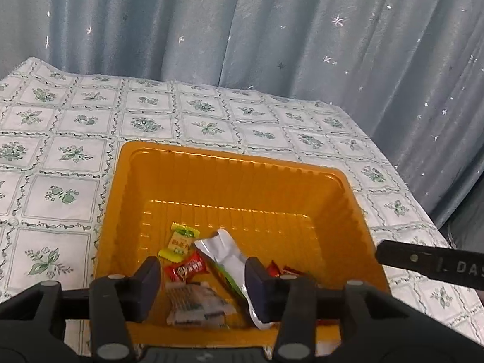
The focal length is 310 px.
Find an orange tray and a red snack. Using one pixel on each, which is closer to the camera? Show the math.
Orange tray: at (288, 212), depth ≈ 38.7 cm
Red snack: at (183, 270), depth ≈ 28.4 cm
Compare the depths: 28.4 < 38.7
Answer: red snack
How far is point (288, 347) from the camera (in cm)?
6.2
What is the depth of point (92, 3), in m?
0.52
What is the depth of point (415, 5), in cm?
59.7
